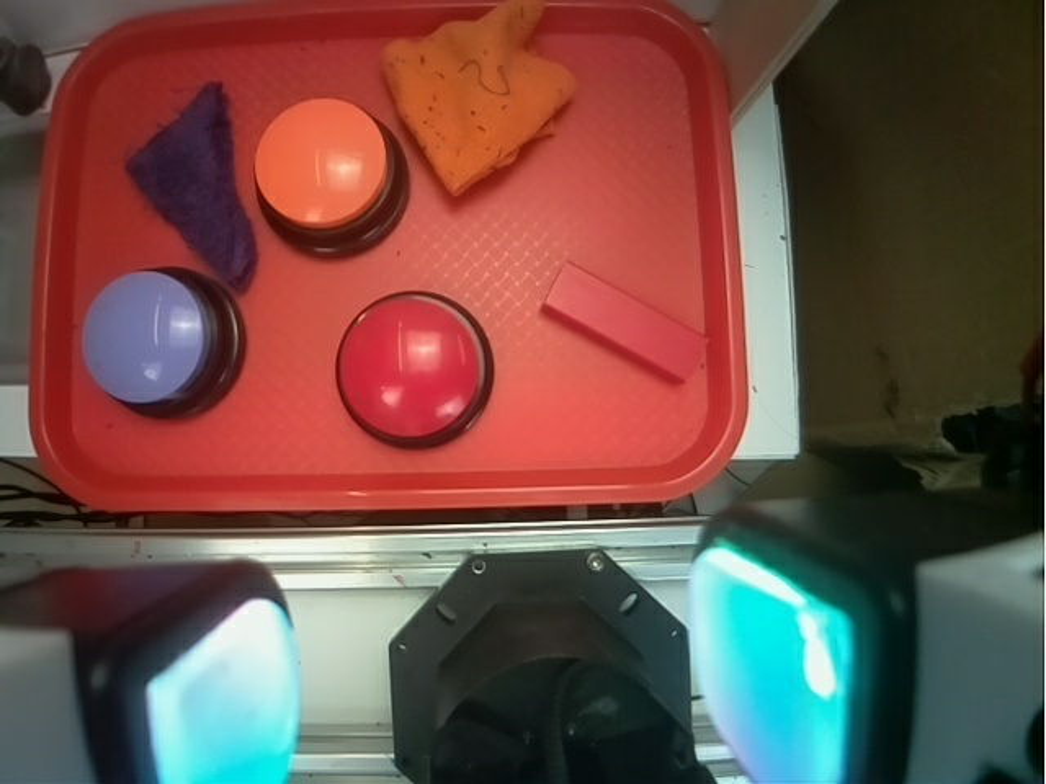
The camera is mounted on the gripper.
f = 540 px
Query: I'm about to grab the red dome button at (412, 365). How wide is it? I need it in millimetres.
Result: The red dome button at (412, 365) is approximately 85 mm in width.
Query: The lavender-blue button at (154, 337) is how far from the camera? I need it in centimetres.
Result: The lavender-blue button at (154, 337) lies at roughly 28.5 cm from the camera.
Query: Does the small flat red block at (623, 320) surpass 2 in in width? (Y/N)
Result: N.
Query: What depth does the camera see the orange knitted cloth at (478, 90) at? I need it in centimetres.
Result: Along the camera's viewing axis, the orange knitted cloth at (478, 90) is 30.0 cm out.
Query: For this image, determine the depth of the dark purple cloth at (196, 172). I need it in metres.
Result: The distance between the lens and the dark purple cloth at (196, 172) is 0.307 m.
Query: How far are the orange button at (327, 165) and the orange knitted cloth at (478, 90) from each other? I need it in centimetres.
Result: Measured point to point, the orange button at (327, 165) and the orange knitted cloth at (478, 90) are 9.5 cm apart.
